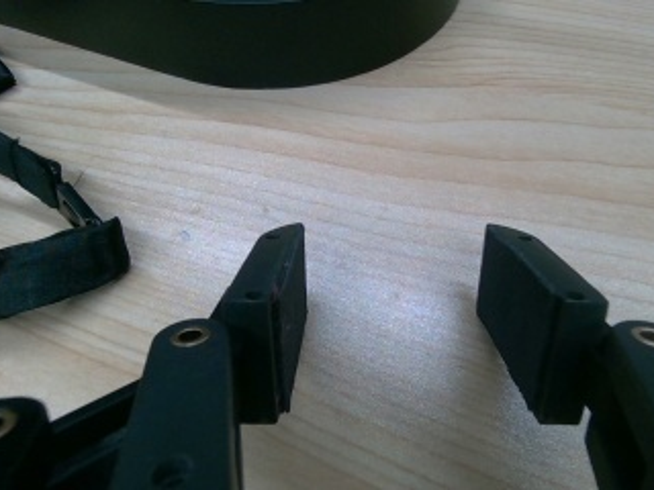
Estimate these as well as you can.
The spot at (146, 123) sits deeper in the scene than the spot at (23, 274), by 43 mm.
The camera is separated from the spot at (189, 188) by 130 mm.
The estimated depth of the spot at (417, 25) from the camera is 148 mm.
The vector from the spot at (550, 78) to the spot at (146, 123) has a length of 135 mm.
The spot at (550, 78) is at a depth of 147 mm.
